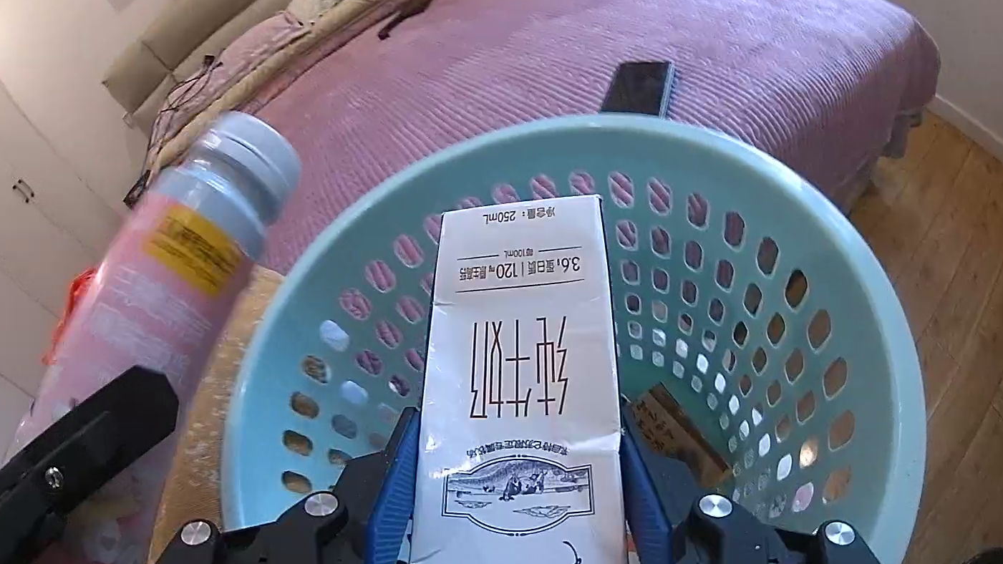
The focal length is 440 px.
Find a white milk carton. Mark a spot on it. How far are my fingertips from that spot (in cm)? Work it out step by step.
Where the fingertips would meet: at (524, 437), depth ≈ 12.9 cm
White milk carton: at (521, 394), depth ≈ 11.5 cm
Forward = object depth - fingertip depth = 11.5 - 12.9 = -1.4 cm
Right of the fingertips ≈ -0.1 cm
Down from the fingertips ≈ -1.6 cm
Total distance = sqrt(forward^2 + right^2 + down^2) = sqrt((-1.4)^2 + (-0.1)^2 + (-1.6)^2) = 2.1 cm
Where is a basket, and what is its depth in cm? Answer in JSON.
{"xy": [878, 351], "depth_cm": 10.3}
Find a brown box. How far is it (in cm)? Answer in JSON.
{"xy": [679, 436], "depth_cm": 26.9}
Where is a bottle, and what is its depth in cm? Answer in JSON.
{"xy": [163, 293], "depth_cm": 9.0}
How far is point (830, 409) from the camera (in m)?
0.130
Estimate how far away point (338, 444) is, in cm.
21.2
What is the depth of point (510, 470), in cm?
10.5
